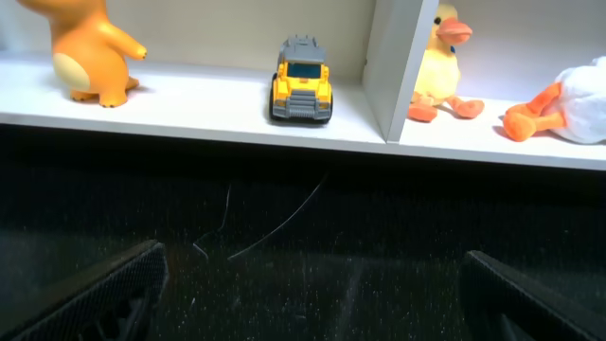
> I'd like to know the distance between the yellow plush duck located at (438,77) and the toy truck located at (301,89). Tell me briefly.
I'd say 169 mm.
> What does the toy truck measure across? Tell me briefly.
52 mm or so.
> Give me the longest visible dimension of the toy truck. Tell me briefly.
Probably 82 mm.
